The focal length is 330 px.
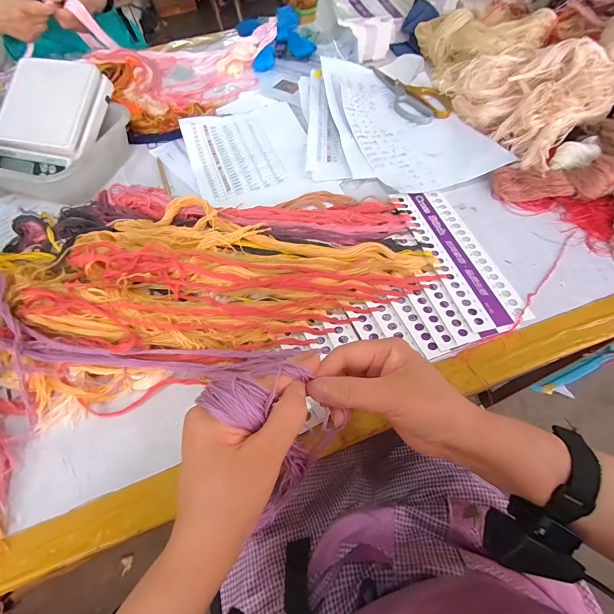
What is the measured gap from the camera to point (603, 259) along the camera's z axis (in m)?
0.43

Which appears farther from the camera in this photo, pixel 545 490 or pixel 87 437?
pixel 87 437

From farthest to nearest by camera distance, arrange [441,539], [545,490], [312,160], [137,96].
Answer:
[137,96] > [312,160] > [441,539] > [545,490]

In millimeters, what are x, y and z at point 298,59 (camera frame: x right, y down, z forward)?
(-19, -549, 732)

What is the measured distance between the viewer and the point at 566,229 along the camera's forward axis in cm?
45.3

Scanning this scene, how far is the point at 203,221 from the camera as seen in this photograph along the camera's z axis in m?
0.45

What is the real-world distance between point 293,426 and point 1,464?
1.056 ft

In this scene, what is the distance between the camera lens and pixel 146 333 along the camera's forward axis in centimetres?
35.5

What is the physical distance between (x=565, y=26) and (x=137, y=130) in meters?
0.77

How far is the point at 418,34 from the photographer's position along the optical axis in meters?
0.70

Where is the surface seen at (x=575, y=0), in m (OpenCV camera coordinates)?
(0.462, -0.527, 0.567)

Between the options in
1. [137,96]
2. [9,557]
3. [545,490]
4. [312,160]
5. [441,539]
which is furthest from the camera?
[137,96]

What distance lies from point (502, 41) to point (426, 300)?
0.51 metres

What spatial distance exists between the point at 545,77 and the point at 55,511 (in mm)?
853

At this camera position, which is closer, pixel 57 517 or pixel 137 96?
pixel 57 517

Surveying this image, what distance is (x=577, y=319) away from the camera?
381mm

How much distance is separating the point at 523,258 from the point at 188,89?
707 mm

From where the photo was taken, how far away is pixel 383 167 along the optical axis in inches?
20.66

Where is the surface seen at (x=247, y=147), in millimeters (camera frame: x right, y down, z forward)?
(-105, -280, 579)

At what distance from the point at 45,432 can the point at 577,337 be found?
58.6cm

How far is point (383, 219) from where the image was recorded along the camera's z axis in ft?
1.49

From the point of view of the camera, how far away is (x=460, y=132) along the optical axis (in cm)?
57.3

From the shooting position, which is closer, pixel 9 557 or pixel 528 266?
pixel 9 557
